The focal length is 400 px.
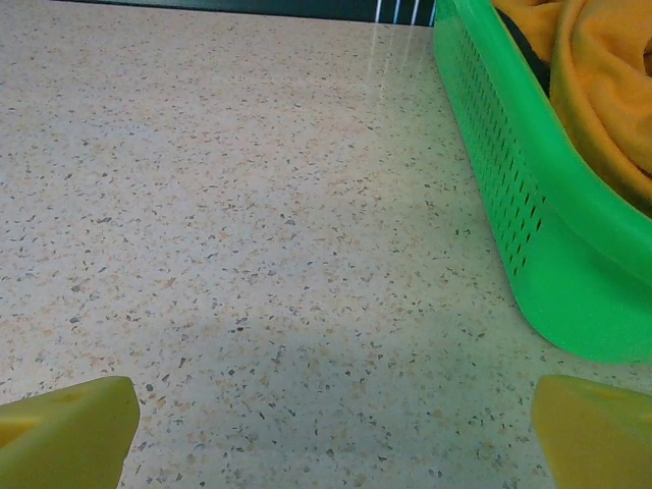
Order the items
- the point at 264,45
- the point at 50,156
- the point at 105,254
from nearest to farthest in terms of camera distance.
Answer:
the point at 105,254 → the point at 50,156 → the point at 264,45

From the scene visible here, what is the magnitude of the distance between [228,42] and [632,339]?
363 mm

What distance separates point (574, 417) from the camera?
0.079 metres

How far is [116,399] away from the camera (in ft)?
0.283

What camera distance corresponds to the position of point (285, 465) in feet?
0.484

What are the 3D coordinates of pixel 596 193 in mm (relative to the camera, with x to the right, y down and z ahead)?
(74, -15, 109)

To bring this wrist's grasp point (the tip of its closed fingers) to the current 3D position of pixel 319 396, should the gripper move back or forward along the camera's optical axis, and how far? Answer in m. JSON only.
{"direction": "forward", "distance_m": 0.071}

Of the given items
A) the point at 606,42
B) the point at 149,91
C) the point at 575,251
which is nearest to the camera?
the point at 575,251

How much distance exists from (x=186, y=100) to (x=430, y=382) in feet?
0.834

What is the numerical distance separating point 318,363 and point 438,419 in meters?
0.054

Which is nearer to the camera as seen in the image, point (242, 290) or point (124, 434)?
point (124, 434)

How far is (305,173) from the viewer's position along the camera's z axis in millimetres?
250

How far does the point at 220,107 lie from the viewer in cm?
28.9

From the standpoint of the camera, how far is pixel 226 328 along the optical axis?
0.181 metres

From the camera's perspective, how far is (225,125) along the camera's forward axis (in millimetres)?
276

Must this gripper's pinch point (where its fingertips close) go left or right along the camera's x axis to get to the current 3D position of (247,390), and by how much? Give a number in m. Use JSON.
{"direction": "left", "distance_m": 0.035}

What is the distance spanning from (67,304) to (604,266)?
219 mm

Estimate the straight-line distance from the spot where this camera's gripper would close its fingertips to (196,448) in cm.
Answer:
8.6

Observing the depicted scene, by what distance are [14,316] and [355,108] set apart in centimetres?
24.3

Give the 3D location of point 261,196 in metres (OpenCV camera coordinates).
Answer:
(-0.039, -0.031, 0.235)

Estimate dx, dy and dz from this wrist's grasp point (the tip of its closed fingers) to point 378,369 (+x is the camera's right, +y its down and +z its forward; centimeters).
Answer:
(2.1, 1.8, 8.0)

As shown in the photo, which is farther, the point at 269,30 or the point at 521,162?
the point at 269,30

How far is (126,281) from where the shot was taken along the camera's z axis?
0.192 meters

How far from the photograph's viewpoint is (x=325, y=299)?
0.194m

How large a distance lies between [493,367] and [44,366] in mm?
193

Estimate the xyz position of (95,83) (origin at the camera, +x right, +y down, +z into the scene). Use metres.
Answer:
(-0.176, -0.126, 0.299)
